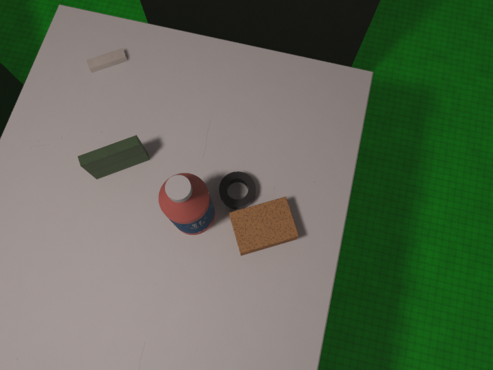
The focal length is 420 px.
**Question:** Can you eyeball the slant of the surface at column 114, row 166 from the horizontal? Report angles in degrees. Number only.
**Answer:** 90

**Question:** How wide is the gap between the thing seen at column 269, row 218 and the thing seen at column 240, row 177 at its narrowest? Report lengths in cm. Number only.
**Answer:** 0.6

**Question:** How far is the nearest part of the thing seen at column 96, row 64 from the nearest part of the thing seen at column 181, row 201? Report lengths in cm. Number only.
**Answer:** 25.4

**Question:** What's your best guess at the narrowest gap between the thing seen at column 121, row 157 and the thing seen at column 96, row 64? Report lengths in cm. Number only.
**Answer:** 16.5

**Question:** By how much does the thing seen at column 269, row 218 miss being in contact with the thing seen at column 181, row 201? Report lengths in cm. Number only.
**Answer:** 2.2

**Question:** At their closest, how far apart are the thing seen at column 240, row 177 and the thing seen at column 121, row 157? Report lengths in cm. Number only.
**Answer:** 11.8

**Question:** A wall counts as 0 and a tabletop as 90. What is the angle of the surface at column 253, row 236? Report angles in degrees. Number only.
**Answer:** 90

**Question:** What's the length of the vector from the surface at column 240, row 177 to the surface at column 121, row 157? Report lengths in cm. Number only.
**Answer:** 17.5

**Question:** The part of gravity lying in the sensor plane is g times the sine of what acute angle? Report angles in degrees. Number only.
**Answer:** 16

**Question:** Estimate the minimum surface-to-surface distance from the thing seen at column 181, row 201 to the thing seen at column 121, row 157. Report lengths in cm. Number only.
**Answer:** 7.9

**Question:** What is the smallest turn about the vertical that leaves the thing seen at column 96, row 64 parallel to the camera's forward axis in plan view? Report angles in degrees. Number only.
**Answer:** 70

